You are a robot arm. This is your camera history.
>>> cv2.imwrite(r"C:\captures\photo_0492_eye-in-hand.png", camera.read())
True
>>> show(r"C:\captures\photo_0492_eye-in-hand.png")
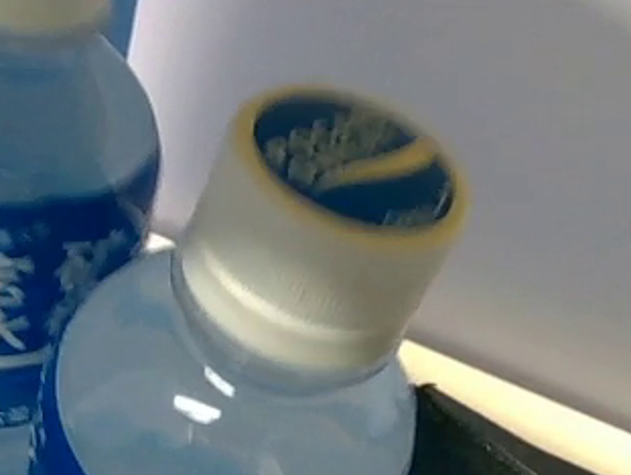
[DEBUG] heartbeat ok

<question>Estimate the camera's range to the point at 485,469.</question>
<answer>106 millimeters from the camera.</answer>
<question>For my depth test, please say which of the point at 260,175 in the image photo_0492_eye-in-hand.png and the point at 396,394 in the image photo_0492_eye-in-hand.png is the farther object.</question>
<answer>That's the point at 396,394 in the image photo_0492_eye-in-hand.png.</answer>
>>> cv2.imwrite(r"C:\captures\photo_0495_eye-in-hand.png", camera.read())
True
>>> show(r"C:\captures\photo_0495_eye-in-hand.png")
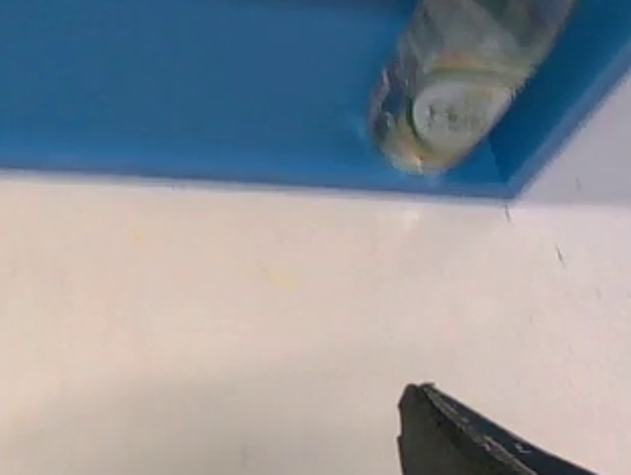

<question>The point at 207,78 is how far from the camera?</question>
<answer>438 millimeters from the camera.</answer>
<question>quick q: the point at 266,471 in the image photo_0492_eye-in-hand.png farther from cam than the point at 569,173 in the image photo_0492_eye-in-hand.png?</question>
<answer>No</answer>
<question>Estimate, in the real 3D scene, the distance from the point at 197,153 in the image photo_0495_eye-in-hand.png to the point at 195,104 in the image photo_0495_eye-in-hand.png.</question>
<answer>Estimated: 33 millimeters.</answer>
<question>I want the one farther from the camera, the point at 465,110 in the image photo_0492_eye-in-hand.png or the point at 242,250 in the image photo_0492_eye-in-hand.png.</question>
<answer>The point at 465,110 in the image photo_0492_eye-in-hand.png lies farther out.</answer>
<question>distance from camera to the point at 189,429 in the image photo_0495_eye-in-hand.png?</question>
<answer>Close to 332 millimeters.</answer>
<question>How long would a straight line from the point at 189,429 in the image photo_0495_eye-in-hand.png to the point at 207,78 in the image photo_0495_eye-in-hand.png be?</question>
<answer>199 millimeters</answer>
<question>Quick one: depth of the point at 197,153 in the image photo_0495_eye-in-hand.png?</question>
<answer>I'd estimate 406 millimeters.</answer>
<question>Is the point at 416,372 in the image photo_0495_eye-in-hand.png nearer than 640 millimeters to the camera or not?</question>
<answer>Yes</answer>
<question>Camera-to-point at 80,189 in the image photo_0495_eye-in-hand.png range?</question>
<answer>The camera is 381 millimeters from the point at 80,189 in the image photo_0495_eye-in-hand.png.</answer>
